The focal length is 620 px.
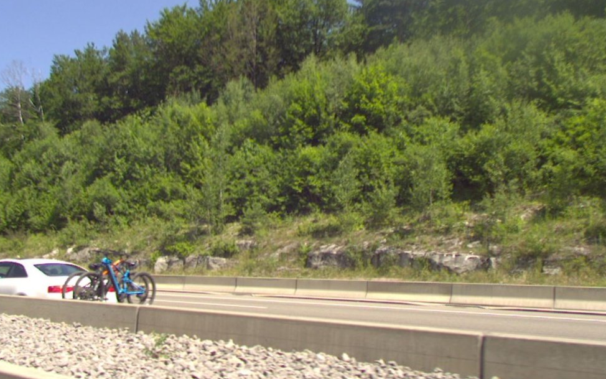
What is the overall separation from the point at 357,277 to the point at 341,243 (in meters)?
2.77

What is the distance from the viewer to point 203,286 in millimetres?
9157

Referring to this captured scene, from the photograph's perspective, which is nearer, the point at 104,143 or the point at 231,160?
the point at 231,160

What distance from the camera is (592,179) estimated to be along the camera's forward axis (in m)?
32.3

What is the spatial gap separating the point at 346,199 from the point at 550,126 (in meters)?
11.3

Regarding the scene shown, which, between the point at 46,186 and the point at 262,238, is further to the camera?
the point at 46,186

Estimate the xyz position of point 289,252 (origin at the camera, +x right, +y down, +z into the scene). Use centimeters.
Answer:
(-83, 351, 3524)

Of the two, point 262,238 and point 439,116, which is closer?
point 262,238

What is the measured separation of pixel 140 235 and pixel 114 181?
951cm

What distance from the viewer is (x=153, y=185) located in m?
48.6

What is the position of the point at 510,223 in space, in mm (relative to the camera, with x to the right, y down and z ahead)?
(9437, 1603, 30470)

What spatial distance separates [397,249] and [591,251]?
8.33 metres

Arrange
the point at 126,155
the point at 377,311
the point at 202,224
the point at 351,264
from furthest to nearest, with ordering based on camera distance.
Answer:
the point at 126,155 > the point at 202,224 > the point at 351,264 > the point at 377,311

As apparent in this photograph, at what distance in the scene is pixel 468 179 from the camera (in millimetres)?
38071

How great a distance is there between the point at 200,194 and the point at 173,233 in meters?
6.55

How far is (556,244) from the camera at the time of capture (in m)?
28.6

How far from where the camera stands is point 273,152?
1837 inches

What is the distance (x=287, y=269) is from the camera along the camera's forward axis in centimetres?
3443

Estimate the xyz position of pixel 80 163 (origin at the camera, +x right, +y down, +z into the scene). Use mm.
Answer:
(-21427, -2481, 57900)

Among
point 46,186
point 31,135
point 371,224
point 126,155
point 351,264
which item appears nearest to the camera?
point 351,264

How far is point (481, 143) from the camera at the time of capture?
116ft

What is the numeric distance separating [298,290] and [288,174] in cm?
1477

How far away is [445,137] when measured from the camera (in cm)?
3808
